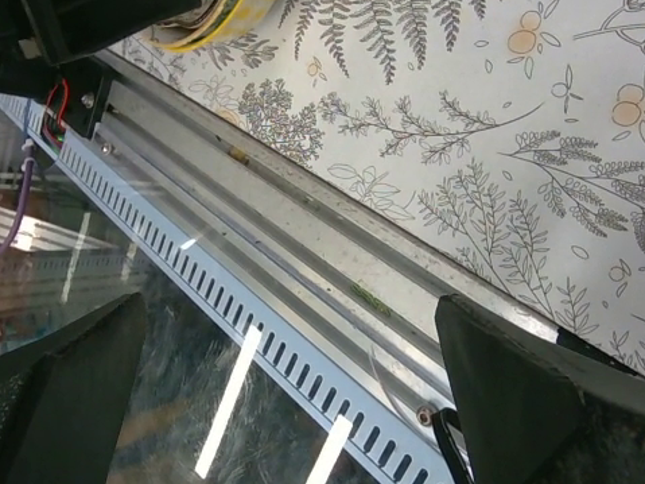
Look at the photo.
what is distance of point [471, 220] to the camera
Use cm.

Around 26.9 centimetres.

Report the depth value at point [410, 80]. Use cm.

Depth: 28.7 centimetres.

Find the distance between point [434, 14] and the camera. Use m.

It's 0.277 metres away.

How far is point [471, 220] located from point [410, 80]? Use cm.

Estimated: 8.4 centimetres.

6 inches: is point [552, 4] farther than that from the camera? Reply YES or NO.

YES

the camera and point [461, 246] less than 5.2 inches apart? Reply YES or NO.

NO

